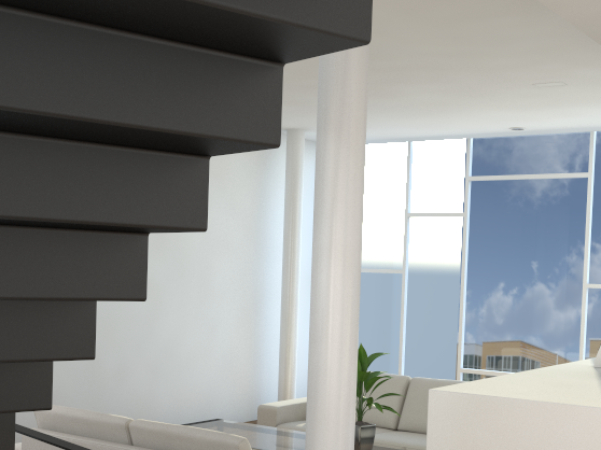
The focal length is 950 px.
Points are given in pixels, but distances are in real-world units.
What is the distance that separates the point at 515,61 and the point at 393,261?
3.43 metres

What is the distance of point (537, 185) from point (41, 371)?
5857 millimetres

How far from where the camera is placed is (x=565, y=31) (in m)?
4.62

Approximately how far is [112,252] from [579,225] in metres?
5.98

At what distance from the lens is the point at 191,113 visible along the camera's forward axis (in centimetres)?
181

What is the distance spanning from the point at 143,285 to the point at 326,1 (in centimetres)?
90

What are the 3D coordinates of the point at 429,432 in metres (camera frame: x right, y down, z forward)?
(0.46, 0.74, 3.37)

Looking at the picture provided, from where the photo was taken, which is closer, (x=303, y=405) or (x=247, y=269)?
(x=303, y=405)

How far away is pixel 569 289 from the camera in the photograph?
7622 millimetres

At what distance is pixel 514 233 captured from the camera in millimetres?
7897

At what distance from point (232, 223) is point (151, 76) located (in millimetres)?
5845

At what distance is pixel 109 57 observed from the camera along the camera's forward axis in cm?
169

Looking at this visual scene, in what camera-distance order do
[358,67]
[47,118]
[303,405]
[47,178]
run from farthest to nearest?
1. [303,405]
2. [358,67]
3. [47,178]
4. [47,118]

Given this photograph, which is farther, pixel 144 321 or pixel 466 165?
pixel 466 165

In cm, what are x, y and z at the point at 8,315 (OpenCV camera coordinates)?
(-72, 22, 232)

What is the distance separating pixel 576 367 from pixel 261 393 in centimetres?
388

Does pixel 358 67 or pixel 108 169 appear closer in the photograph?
pixel 108 169

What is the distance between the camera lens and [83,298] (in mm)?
2190

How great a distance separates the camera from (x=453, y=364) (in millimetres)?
8100

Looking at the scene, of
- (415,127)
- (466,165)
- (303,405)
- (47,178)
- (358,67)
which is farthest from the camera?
(466,165)

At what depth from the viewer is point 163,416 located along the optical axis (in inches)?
270

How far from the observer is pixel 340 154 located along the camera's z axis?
111 inches

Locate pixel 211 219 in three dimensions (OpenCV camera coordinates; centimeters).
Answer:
(-69, -4, 736)
